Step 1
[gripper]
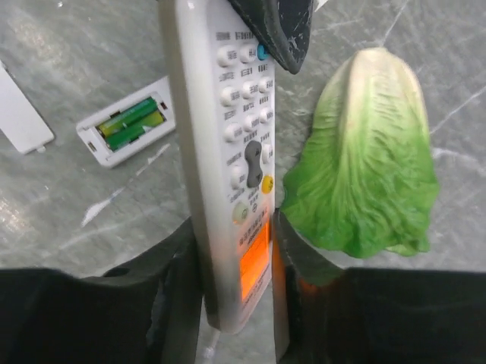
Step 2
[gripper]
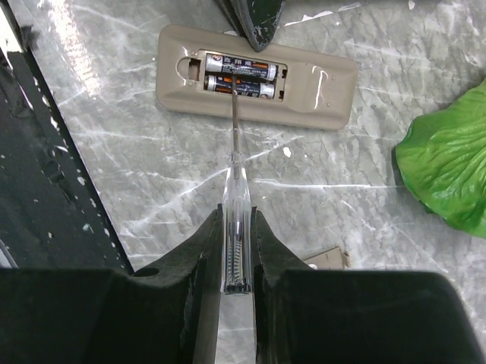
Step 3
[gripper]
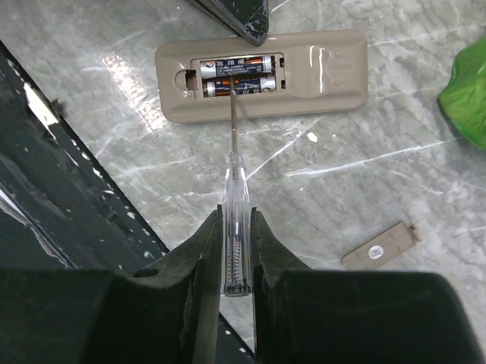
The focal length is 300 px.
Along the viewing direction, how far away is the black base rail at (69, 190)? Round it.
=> Roughly 21 cm
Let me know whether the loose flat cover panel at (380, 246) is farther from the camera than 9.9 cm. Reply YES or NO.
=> YES
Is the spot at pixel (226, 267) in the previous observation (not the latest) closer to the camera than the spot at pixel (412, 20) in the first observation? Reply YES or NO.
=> YES
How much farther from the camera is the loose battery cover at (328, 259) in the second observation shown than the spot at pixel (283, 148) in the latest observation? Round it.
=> 4 cm
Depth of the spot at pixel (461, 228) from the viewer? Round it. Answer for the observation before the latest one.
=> Roughly 20 cm
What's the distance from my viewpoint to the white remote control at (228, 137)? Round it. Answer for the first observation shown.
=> Roughly 9 cm
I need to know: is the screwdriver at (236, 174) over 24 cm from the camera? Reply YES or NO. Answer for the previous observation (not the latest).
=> NO
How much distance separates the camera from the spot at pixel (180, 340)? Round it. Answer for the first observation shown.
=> Roughly 8 cm
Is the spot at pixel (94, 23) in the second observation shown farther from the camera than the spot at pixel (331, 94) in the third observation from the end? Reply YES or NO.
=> NO
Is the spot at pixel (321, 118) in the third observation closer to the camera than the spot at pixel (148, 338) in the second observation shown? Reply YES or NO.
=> NO
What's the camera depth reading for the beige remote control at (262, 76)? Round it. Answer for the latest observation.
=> Roughly 18 cm
